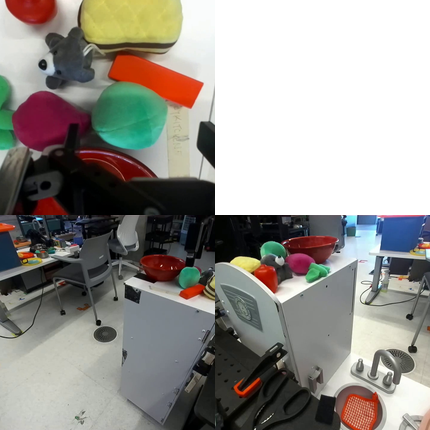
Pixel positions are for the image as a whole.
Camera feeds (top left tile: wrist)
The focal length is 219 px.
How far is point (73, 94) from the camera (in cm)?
23.4
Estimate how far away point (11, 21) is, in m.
0.217
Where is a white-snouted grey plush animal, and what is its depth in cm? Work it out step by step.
Position in the image: (71, 60)
Edges: (38, 64), (92, 52)
Apparent size = sqrt((92 - 38)**2 + (64 - 52)**2) = 55 px
Actual size ~ 4.5 cm
Depth = focal length * actual size / apparent size = 219 * 4.5 / 55 = 17.9 cm
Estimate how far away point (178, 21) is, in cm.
17.7
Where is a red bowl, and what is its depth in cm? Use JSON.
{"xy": [129, 167], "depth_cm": 21.8}
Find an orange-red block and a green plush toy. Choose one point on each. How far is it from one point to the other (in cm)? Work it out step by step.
Orange-red block: pixel (157, 79), depth ~ 21.8 cm
Green plush toy: pixel (129, 116), depth ~ 17.5 cm
Offset in the image plane ~ 4.9 cm
Depth offset = 21.8 - 17.5 = 4.3 cm
Distance = sqrt(offset in the image plane**2 + depth offset**2) = sqrt(4.9**2 + 4.3**2) = 6.5 cm
